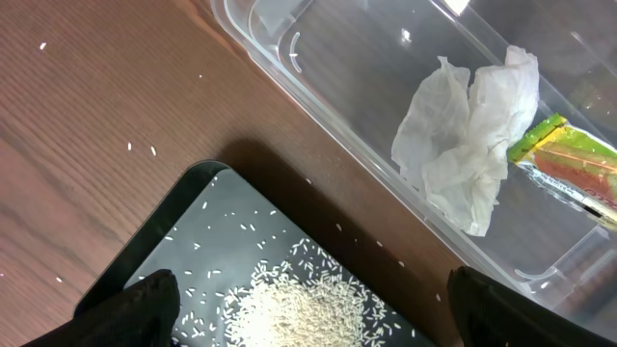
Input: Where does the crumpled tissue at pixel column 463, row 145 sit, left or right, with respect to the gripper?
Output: Right
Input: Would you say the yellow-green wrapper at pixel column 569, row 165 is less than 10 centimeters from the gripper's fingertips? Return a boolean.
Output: False
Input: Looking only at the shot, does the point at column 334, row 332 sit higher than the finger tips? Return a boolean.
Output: False
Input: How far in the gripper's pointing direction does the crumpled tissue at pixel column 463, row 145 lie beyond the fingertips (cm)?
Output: 13.9 centimeters
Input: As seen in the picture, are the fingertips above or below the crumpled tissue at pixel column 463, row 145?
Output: Below
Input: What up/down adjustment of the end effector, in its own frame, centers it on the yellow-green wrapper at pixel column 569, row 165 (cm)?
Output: 2.2 centimeters down
